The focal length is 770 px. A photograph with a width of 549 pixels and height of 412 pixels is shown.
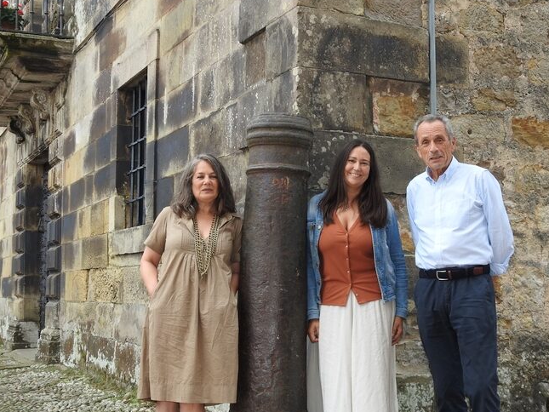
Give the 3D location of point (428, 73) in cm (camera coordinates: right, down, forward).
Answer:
(88, -76, 441)

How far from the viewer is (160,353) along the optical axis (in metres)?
3.65

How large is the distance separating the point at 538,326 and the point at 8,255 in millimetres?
9309

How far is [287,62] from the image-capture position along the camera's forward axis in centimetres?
419

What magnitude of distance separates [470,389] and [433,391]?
35.1 inches

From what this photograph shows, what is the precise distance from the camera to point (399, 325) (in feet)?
11.8

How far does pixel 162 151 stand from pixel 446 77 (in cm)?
259

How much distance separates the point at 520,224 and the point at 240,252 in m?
1.81

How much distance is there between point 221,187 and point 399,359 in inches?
53.4

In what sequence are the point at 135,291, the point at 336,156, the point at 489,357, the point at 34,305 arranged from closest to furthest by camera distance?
the point at 489,357 → the point at 336,156 → the point at 135,291 → the point at 34,305

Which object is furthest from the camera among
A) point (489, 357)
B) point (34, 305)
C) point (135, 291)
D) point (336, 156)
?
point (34, 305)

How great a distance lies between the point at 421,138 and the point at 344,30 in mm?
997

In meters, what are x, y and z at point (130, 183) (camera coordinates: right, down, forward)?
(-1.33, -0.21, 7.20)

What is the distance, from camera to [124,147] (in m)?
7.23

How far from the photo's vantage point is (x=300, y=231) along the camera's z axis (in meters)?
3.78

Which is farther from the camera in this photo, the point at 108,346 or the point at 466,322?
the point at 108,346

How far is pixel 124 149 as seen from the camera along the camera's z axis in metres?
7.23

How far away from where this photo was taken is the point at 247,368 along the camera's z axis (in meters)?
3.73

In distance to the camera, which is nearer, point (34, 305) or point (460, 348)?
point (460, 348)

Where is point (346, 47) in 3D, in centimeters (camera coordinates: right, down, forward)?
(39, -86, 420)

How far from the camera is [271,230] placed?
3.73 metres

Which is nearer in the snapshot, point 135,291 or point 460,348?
point 460,348

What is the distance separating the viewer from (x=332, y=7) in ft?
13.8
